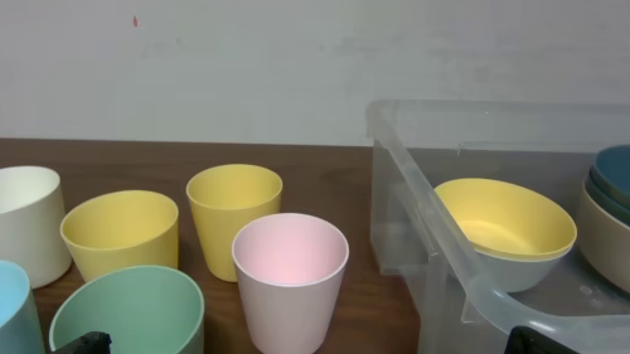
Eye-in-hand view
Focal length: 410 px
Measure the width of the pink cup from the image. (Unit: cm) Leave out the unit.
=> 6.4
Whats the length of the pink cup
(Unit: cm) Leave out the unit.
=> 9.9
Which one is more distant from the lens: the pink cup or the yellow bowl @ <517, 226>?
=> yellow bowl
